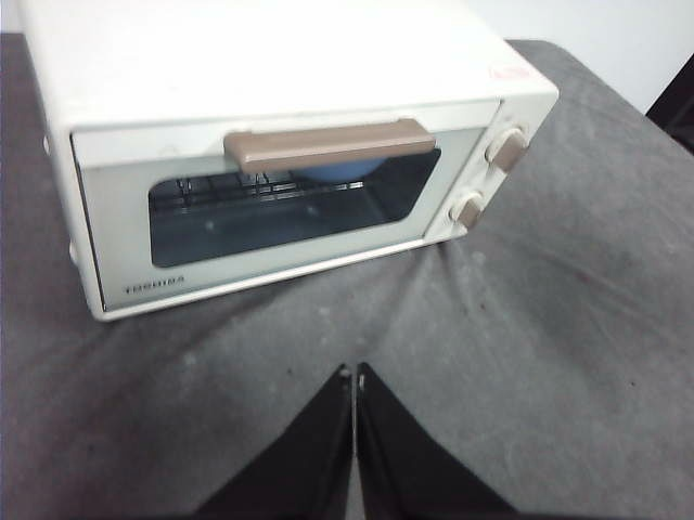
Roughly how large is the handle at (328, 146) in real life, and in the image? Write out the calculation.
Physical size ~ 13.5 cm
Endpoints: (225, 154), (434, 138)
Size in pixels = sqrt((434 - 225)**2 + (154 - 138)**2) = 210 px
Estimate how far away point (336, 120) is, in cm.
30.4
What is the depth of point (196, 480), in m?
0.333
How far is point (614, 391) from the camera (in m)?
0.485
